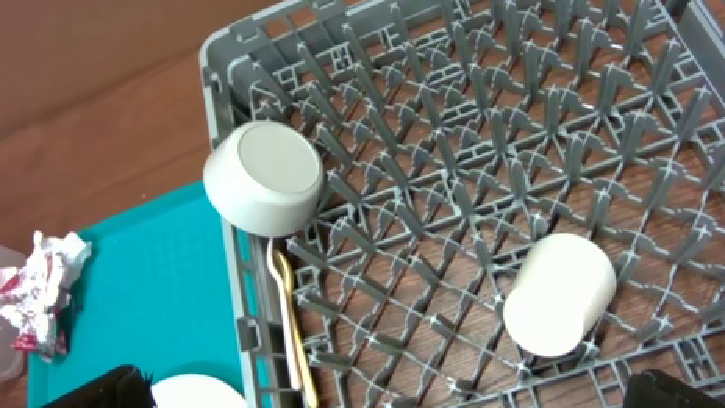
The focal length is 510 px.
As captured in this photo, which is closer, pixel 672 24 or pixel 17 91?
pixel 672 24

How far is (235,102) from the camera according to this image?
0.597 meters

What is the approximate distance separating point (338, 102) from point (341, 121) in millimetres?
34

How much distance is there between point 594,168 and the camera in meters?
0.470

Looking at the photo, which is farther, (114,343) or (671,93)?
(114,343)

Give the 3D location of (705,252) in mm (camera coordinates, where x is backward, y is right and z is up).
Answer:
(-420, 295, -42)

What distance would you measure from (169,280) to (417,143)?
32.8 cm

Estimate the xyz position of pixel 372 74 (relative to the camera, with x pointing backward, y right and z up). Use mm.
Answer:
(-593, 12, 151)

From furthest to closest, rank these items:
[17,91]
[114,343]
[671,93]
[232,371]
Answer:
[17,91] → [114,343] → [232,371] → [671,93]

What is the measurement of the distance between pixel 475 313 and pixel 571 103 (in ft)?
0.744

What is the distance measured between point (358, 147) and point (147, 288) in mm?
298

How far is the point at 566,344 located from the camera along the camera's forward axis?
13.58 inches

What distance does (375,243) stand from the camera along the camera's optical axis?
1.698ft

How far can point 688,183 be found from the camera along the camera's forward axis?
44.3 cm

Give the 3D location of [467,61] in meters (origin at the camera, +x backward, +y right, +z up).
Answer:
(-0.542, 0.114, 0.153)

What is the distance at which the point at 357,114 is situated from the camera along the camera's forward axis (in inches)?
23.21

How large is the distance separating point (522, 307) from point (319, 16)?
39.5 cm

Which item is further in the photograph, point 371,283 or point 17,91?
point 17,91

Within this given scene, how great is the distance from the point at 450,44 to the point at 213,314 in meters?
0.402

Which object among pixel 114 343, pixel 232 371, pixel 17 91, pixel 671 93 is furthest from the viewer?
pixel 17 91

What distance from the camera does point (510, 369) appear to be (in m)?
0.443

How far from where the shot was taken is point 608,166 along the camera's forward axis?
1.538 ft

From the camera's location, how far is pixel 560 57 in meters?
0.532
